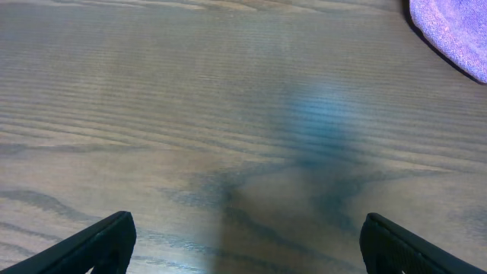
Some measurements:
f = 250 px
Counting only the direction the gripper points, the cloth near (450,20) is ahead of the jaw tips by 20.5 centimetres.
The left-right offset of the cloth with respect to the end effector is 20.8 centimetres right.
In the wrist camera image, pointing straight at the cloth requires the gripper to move up.
